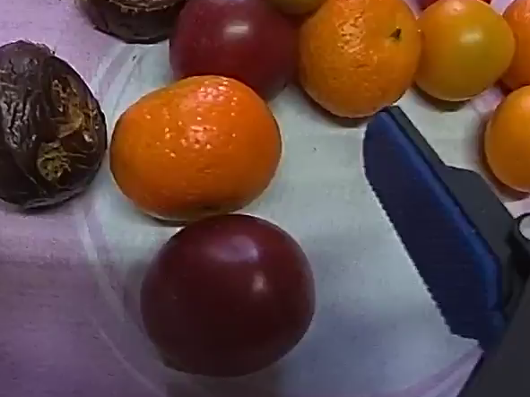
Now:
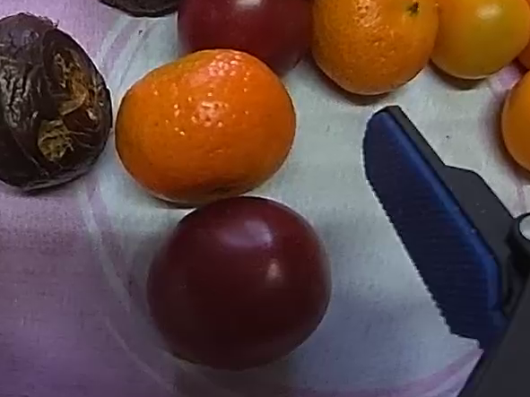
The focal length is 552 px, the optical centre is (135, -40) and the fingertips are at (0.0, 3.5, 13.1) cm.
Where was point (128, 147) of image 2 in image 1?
[122, 168]
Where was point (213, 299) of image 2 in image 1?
[203, 310]
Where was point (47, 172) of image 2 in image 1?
[45, 191]
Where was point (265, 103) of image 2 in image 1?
[252, 126]
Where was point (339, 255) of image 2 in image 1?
[324, 270]
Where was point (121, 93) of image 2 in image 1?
[115, 117]
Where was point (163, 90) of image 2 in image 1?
[155, 114]
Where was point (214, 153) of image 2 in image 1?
[203, 173]
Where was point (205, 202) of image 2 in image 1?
[195, 220]
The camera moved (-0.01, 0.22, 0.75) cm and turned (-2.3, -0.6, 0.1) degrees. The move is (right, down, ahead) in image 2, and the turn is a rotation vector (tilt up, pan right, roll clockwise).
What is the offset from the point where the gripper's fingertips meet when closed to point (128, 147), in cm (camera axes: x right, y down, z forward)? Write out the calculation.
Match in image 1: (122, 168)
Lens distortion: small
With the camera's turn undone = (122, 168) rotated by (2.3, 0.6, -0.1) degrees = (128, 143)
Shift in y = 143 - 147 = -4 px, too small to triangulate
Depth ~ 12.1 cm
Right of the camera ~ -0.2 cm
Down from the camera ~ 4.3 cm
Offset = (right, down, depth) - fingertips = (-0.2, 4.3, 12.1) - (0.0, 3.5, 13.1) = (-0.2, 0.8, -1.0) cm
Between the fingers? yes
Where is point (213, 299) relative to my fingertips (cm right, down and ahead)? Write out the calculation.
Match in image 1: (203, 310)
Lens distortion: too large to triangulate
Depth ~ 9.3 cm
Right of the camera ~ 1.5 cm
Down from the camera ~ 6.7 cm
Offset = (right, down, depth) - fingertips = (1.5, 6.7, 9.3) - (0.0, 3.5, 13.1) = (1.5, 3.2, -3.8) cm
Between the fingers? no
